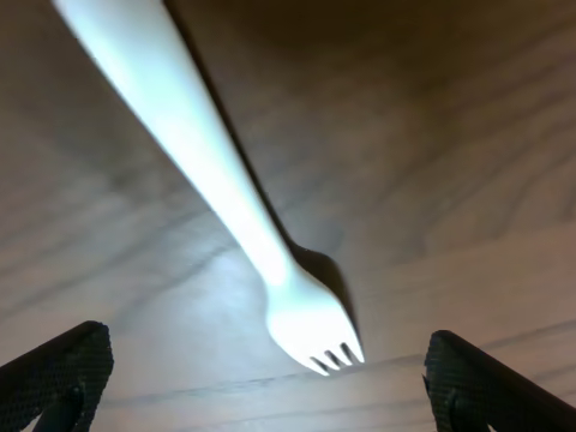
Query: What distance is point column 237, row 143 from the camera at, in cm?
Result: 11.3
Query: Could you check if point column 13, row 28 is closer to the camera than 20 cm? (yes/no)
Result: yes
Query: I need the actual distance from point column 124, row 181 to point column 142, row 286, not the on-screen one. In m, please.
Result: 0.039
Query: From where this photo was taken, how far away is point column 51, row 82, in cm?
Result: 10.0
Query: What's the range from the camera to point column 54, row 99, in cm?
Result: 10.2
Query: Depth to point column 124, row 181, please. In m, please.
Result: 0.114
